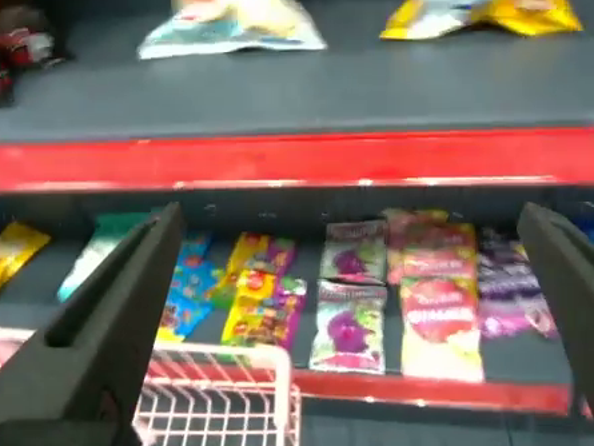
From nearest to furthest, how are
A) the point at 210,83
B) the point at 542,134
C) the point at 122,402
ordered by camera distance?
the point at 122,402, the point at 542,134, the point at 210,83

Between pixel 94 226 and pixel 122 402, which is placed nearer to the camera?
pixel 122 402

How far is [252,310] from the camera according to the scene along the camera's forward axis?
2.323 ft

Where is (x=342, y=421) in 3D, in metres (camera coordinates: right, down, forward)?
(0.075, 0.325, 0.697)

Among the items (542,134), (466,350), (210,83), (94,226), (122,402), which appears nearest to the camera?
(122,402)

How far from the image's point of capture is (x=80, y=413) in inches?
2.73

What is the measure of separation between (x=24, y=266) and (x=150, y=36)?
0.701 meters

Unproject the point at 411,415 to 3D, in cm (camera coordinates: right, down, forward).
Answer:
(18.6, 31.3, 68.4)

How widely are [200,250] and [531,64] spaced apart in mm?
617

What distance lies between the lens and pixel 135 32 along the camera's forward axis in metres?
0.545

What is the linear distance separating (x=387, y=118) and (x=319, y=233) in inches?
19.48

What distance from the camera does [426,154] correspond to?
314mm

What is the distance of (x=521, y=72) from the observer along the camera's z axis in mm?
361

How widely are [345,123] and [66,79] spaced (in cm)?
33.3

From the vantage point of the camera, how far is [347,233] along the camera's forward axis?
2.584 ft

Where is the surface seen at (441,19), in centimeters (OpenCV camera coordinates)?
(13.9, -19.6, 41.5)

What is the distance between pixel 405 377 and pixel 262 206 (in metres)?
0.396

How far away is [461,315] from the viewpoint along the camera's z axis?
0.642 m

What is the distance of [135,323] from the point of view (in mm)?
92

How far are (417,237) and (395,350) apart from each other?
0.700 feet

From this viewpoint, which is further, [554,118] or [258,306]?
[258,306]

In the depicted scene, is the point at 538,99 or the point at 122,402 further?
the point at 538,99

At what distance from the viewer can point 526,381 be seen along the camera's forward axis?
580 mm
